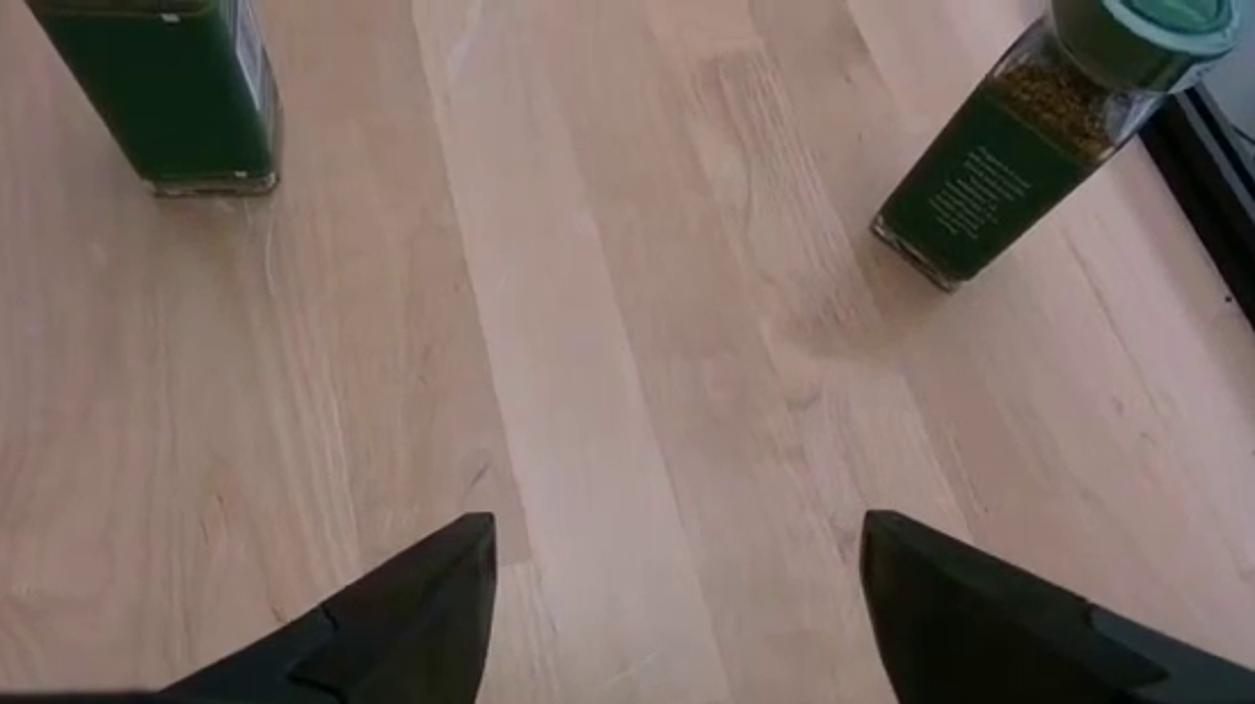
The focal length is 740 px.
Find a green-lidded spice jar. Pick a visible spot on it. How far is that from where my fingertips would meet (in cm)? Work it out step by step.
Where the fingertips would meet: at (676, 542), depth: about 10.9 cm
Green-lidded spice jar: at (1100, 60), depth: about 18.8 cm
Ahead = object depth - fingertip depth = 18.8 - 10.9 = 7.9 cm
Right of the fingertips: about 11.7 cm
Down from the fingertips: about -11.0 cm
Straight-line distance = sqrt(ahead^2 + right^2 + down^2) = sqrt(7.9^2 + 11.7^2 + (-11.0)^2) = 17.9 cm
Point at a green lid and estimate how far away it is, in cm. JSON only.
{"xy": [1146, 44], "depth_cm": 18.0}
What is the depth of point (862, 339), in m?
0.262
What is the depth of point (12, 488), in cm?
20.1
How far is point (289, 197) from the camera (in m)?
0.247
